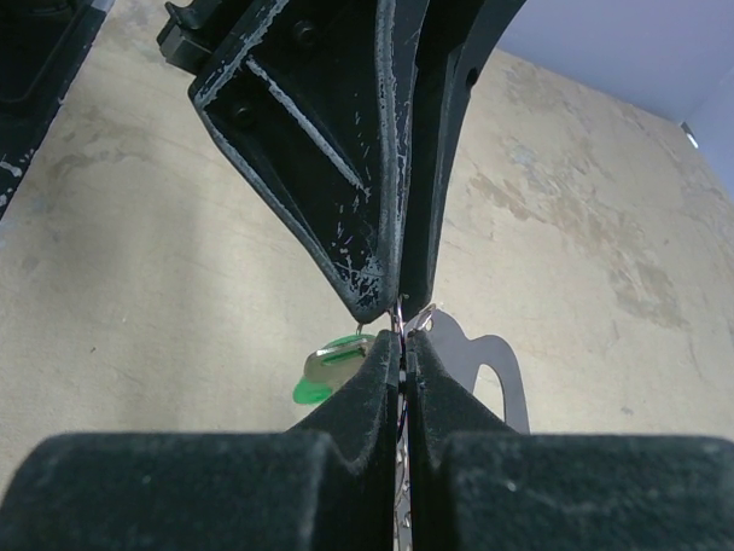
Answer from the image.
Say which is nearer to the lens: point <73, 325> or point <210, 467>.
Point <210, 467>.
With point <222, 376> as zero, what's the depth of point <540, 129>?
About 28.8 cm.
Measure the straight-line distance from point <73, 325> to point <210, 467>.
About 24.0 cm.
